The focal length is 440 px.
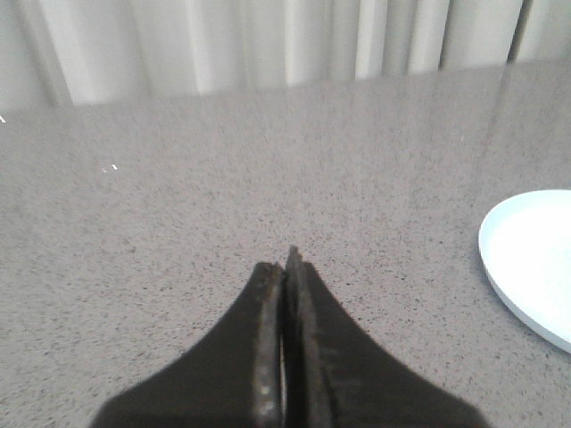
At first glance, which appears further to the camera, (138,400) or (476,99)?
(476,99)

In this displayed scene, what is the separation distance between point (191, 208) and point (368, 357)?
377 millimetres

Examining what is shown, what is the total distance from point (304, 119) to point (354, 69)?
0.161m

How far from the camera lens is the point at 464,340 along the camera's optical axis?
0.305 m

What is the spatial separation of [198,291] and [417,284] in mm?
174

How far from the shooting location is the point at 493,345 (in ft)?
0.988

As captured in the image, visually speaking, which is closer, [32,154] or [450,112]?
[32,154]

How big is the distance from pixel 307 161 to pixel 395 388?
0.437 metres

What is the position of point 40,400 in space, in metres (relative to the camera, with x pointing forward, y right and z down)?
(0.281, -0.157, 0.132)

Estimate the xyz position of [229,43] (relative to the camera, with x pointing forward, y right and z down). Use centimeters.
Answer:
(62.7, -8.1, -21.6)

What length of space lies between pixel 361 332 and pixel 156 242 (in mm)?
338

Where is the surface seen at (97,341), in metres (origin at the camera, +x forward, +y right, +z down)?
(0.315, -0.134, 0.105)

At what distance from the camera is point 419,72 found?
689 millimetres

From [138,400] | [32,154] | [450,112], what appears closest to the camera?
[138,400]

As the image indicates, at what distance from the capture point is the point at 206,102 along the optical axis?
629 millimetres

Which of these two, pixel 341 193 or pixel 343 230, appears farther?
pixel 341 193

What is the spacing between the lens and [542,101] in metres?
0.595

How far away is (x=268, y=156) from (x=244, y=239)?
0.143 m

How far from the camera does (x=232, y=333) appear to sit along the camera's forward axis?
81 mm

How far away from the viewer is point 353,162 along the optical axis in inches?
19.36

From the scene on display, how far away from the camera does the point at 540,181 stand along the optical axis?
0.450 m

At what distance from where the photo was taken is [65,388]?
287 millimetres

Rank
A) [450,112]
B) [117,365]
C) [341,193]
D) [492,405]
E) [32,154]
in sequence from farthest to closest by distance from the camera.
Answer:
1. [450,112]
2. [32,154]
3. [341,193]
4. [117,365]
5. [492,405]
